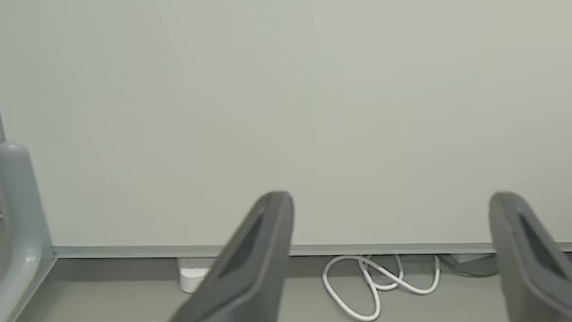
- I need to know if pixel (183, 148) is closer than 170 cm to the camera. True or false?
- True
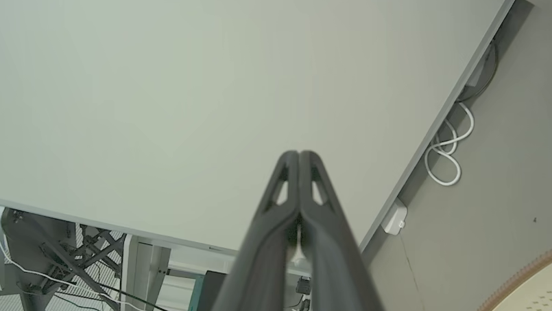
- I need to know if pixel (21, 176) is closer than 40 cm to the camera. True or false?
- False
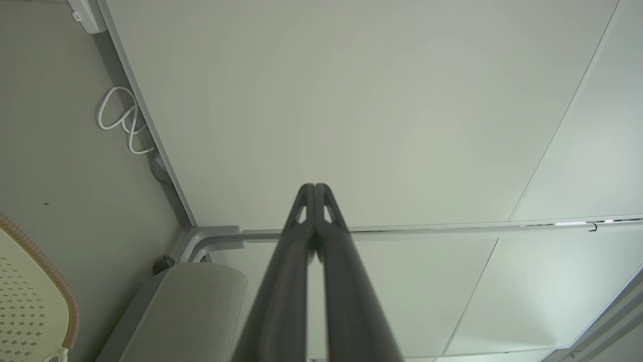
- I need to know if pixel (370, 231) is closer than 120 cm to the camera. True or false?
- True
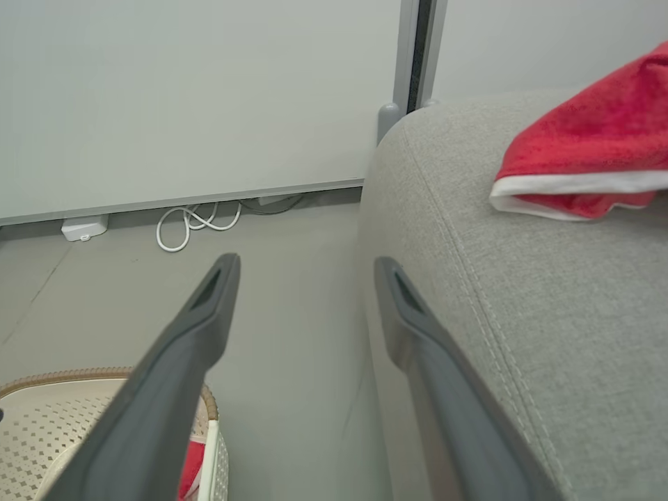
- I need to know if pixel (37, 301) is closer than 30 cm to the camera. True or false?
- False
